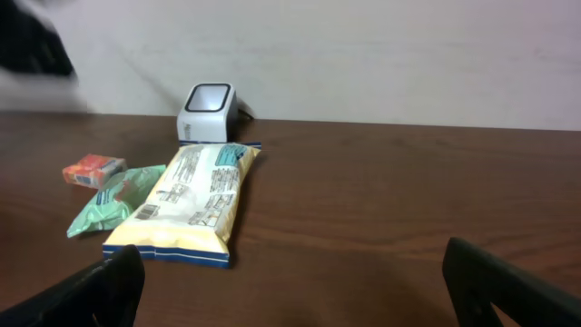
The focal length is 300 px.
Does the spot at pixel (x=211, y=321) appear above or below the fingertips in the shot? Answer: below
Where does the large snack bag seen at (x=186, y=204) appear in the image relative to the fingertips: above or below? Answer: above
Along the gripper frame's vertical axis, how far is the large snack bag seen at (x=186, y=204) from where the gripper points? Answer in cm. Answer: down 11.2
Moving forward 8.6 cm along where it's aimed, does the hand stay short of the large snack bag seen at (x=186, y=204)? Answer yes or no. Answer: yes
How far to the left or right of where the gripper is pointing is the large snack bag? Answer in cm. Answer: left 11.7
